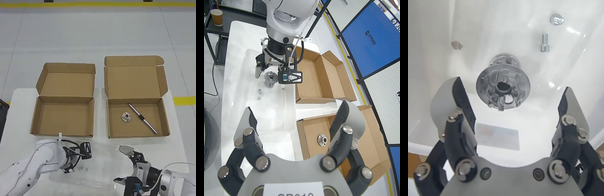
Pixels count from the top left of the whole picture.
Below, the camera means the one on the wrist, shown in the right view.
The hub at pixel (x=503, y=90) is how far from the camera? Reply in plain English. -> 13 centimetres from the camera.
Is the point at (x=511, y=31) in front of the point at (x=545, y=104), as seen from the camera? Answer yes or no. -> yes
please estimate depth for the point at (x=555, y=88)
Reply in plain English. -> Looks like 21 centimetres.
What's the z-distance of the point at (x=580, y=138) from the camera? Reply in plain English. -> 8 centimetres or so.
Please verify whether the lens is less than 10 centimetres from the point at (x=509, y=59). Answer yes or no. -> no
Please verify whether the lens is less than 20 centimetres from the point at (x=412, y=29). Answer yes or no. -> yes
Report the point-to-point distance between the point at (x=509, y=59) and the hub at pixel (x=503, y=90). Reply in plain English. -> That's roughly 5 centimetres.
Not the pixel distance, the real one: how far is the point at (x=580, y=138) from the point at (x=511, y=31)? Reply in plain English. -> approx 14 centimetres
